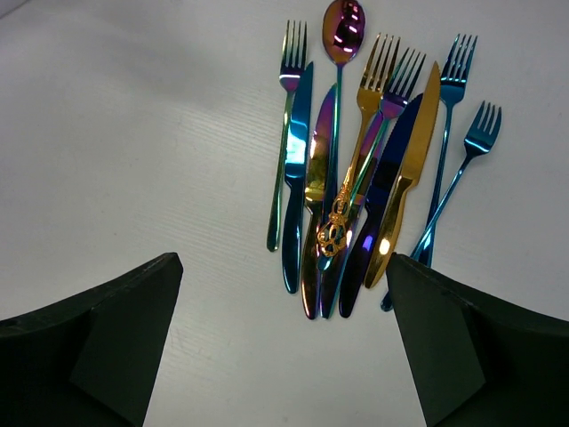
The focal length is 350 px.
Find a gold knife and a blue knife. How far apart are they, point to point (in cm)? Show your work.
Gold knife: at (418, 149), depth ≈ 31.3 cm
Blue knife: at (297, 142), depth ≈ 32.3 cm
Offset across the image ≈ 10.8 cm
Depth offset = 32.3 − 31.3 = 1.0 cm
Straight-line distance = √(offset across the image² + depth offset²) = √(10.8² + 1.0²) = 10.8 cm
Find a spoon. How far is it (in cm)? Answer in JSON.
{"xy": [344, 17], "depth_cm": 30.8}
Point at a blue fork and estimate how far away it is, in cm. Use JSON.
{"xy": [457, 67], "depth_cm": 31.7}
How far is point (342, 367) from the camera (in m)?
0.309
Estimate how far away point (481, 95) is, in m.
0.316
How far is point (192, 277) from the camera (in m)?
0.324
